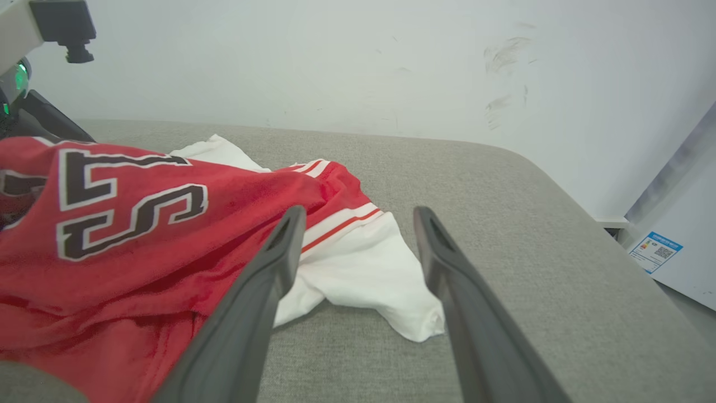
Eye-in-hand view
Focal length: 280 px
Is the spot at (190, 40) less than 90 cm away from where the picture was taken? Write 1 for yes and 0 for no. 1
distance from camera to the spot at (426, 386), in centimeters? 15.7 cm
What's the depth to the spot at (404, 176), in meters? 0.324 m
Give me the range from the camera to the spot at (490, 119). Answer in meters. 0.589 m
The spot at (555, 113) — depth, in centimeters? 58.5 cm
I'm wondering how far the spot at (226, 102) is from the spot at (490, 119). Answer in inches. 22.0 in
